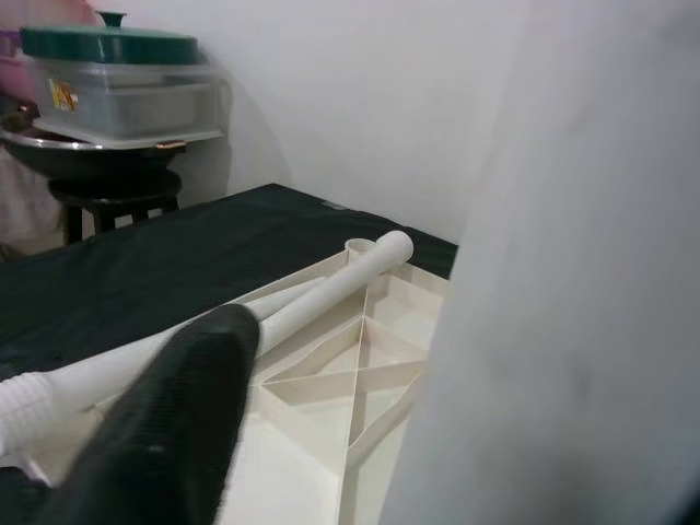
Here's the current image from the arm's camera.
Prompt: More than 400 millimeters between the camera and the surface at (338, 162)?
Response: yes

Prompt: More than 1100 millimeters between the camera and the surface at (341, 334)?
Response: no

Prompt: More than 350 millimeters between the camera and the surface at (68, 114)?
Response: yes

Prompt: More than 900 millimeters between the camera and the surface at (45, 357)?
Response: no

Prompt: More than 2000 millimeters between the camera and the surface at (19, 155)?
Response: no

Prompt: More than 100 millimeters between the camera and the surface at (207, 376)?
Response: no

